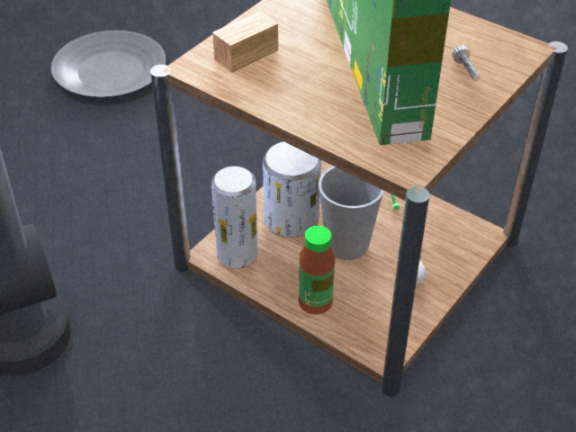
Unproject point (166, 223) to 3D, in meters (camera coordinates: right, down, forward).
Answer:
(-0.165, 0.010, 1.252)

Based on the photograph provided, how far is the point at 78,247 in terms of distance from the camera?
4.003 ft

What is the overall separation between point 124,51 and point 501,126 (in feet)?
2.06

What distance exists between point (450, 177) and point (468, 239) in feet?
0.46

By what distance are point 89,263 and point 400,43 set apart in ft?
1.87

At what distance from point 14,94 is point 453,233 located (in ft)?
2.38

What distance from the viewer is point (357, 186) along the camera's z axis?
1.18 meters

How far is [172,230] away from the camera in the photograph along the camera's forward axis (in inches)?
44.87

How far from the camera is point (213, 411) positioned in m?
1.04

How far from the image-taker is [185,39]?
5.146 feet

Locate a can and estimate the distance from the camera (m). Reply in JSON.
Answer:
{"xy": [291, 190], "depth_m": 1.148}

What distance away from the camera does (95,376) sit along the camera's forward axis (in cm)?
107.2

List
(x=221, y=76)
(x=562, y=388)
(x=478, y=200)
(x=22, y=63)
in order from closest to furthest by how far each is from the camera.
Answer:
(x=221, y=76) → (x=562, y=388) → (x=478, y=200) → (x=22, y=63)

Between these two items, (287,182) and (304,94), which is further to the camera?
(287,182)

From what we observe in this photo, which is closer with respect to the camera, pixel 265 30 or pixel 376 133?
pixel 376 133

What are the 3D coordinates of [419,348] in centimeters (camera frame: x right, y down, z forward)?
(15.7, 15.8, 109.1)

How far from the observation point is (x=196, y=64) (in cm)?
98.8

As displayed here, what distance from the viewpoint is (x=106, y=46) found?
1537 millimetres
